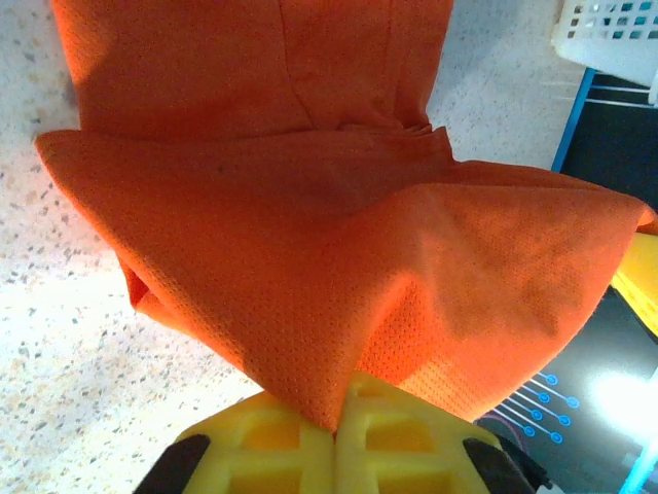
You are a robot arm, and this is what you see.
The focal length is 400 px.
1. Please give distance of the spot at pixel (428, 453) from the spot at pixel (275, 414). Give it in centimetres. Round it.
3 centimetres
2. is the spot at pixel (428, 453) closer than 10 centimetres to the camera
yes
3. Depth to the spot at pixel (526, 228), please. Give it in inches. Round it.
7 inches
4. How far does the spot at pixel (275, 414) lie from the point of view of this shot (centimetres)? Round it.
7 centimetres
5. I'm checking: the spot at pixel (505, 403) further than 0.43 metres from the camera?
yes
